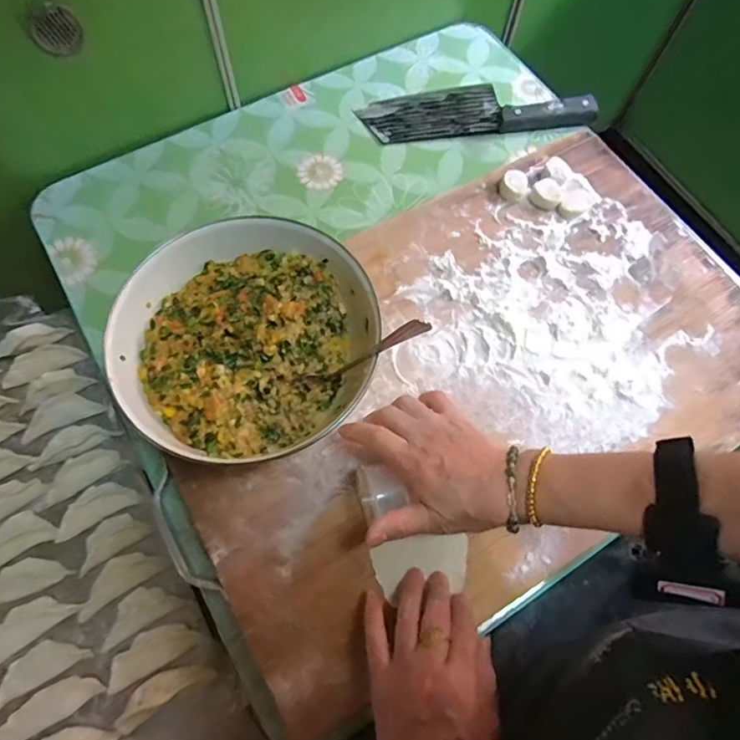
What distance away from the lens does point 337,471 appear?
421 mm

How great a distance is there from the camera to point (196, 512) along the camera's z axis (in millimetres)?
407

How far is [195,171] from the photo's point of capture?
557 millimetres

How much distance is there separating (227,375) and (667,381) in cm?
39.0

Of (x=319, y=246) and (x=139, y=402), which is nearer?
(x=139, y=402)

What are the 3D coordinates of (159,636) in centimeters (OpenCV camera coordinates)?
(-17.3, 21.9, 41.3)

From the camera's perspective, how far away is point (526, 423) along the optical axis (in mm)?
441

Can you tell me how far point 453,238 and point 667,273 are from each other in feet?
0.71

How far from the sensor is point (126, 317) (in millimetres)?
396

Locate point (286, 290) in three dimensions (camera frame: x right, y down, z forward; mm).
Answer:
(-67, -64, 407)

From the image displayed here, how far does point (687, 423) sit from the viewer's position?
1.437ft

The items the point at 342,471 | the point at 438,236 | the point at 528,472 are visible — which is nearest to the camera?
the point at 528,472

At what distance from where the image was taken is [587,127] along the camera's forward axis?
59.4cm

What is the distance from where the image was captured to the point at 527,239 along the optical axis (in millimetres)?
513

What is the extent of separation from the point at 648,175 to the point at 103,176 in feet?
3.69

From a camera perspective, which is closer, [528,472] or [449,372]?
[528,472]

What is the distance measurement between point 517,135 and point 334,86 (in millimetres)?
229

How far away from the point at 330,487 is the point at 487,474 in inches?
5.23

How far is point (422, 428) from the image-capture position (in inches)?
14.81

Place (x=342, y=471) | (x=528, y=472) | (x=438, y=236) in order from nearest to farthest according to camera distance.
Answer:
(x=528, y=472), (x=342, y=471), (x=438, y=236)

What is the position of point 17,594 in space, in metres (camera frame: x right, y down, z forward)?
(-0.293, 0.186, 0.420)

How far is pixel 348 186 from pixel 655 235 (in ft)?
1.08

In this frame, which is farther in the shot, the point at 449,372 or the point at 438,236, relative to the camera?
the point at 438,236
